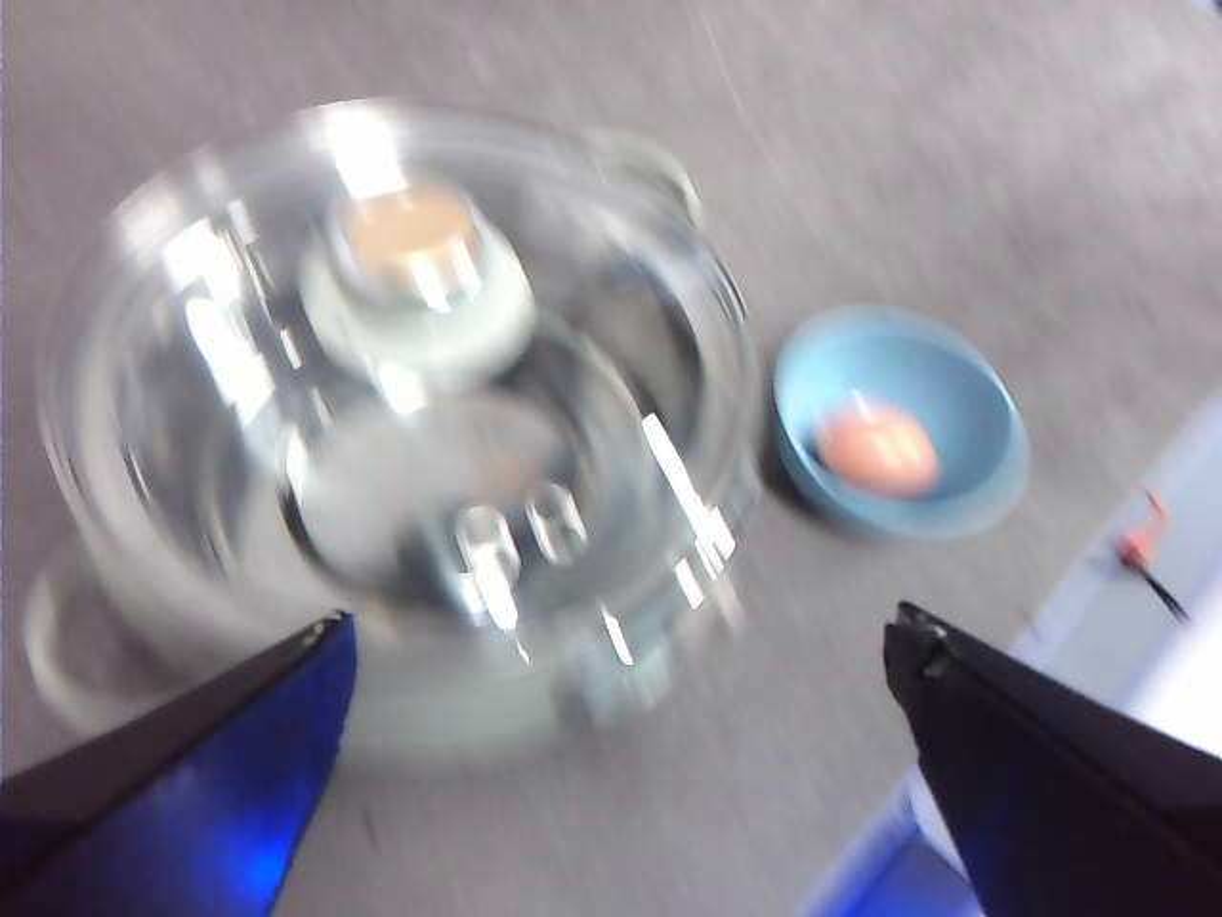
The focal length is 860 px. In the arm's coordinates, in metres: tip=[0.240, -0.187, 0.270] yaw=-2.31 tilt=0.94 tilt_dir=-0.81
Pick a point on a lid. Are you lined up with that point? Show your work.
Lid: at (212, 480)
Spot straight below the gripper: (568, 878)
Offset right in the image ≈ -0.145 m
Offset up in the image ≈ 0.129 m
Image right, in the arm's axes = (cos(yaw), sin(yaw)) = (cos(-2.31), sin(-2.31)) = (-0.674, -0.739)
Image up, in the arm's axes = (-sin(yaw), cos(yaw)) = (0.739, -0.674)
Move = offset right × image right + offset up × image up = -0.145 × (-0.674, -0.739) + 0.129 × (0.739, -0.674) = (0.193, 0.020) m
New position = tip + move = (0.240, -0.187) + (0.193, 0.020) = (0.433, -0.167) m
Length of the move = √(0.193² + 0.020²) = 0.194 m
Lined up (within 0.02 m)? 0.194 ≥ 0.02, so no
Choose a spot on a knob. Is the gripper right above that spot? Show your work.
Knob: at (411, 268)
Spot straight below the gripper: (568, 878)
Offset right in the image ≈ -0.057 m
Offset up in the image ≈ 0.138 m
Image right, in the arm's axes = (cos(yaw), sin(yaw)) = (cos(-2.31), sin(-2.31)) = (-0.674, -0.739)
Image up, in the arm's axes = (-sin(yaw), cos(yaw)) = (0.739, -0.674)
Move = offset right × image right + offset up × image up = -0.057 × (-0.674, -0.739) + 0.138 × (0.739, -0.674) = (0.140, -0.051) m
New position = tip + move = (0.240, -0.187) + (0.140, -0.051) = (0.380, -0.238) m
Length of the move = √(0.140² + (-0.051)²) = 0.149 m
Lined up (within 0.02 m)? 0.149 ≥ 0.02, so no
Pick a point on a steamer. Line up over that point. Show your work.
Steamer: at (411, 669)
Spot straight below the gripper: (568, 878)
Offset right in the image ≈ -0.053 m
Offset up in the image ≈ 0.040 m
Image right, in the arm's axes = (cos(yaw), sin(yaw)) = (cos(-2.31), sin(-2.31)) = (-0.674, -0.739)
Image up, in the arm's axes = (-sin(yaw), cos(yaw)) = (0.739, -0.674)
Move = offset right × image right + offset up × image up = -0.053 × (-0.674, -0.739) + 0.040 × (0.739, -0.674) = (0.065, 0.012) m
New position = tip + move = (0.240, -0.187) + (0.065, 0.012) = (0.305, -0.175) m
Length of the move = √(0.065² + 0.012²) = 0.066 m
Lined up before the move (within 0.02 m)? 0.066 ≥ 0.02, so no
